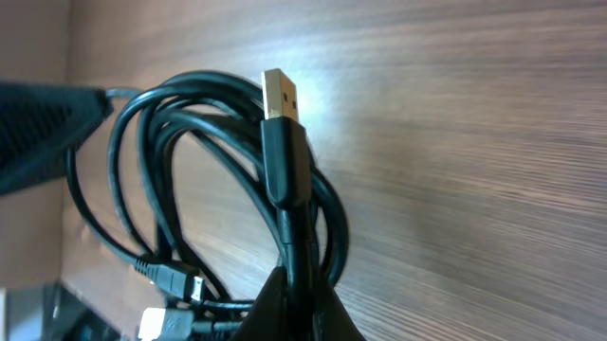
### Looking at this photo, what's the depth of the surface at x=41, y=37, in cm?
69.7 cm

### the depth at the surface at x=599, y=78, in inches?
8.8 in

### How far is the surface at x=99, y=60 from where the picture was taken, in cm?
65.1 cm

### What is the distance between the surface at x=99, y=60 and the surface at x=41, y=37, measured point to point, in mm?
182 mm

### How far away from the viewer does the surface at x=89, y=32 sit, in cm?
67.4 cm

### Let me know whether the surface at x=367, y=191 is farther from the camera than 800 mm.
nope

